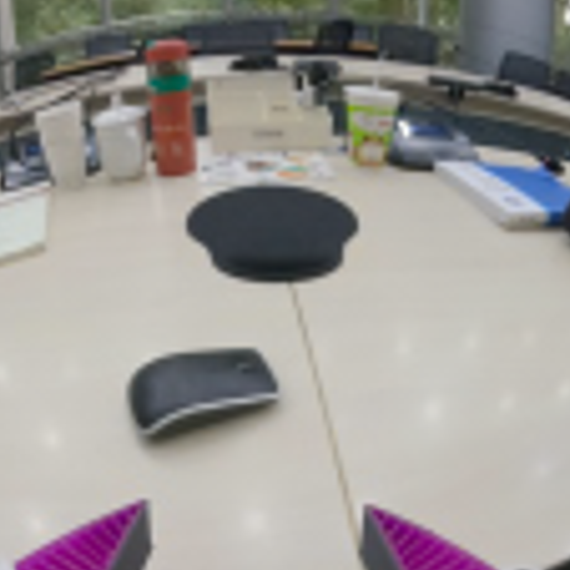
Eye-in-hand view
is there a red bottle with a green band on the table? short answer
yes, toward the back left
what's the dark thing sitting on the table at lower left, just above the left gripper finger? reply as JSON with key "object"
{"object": "computer mouse"}
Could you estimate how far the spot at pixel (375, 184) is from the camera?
about 66.8cm
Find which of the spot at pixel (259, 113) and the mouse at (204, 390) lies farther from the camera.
the spot at pixel (259, 113)
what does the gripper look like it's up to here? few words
probably moving the mouse onto the mouse pad
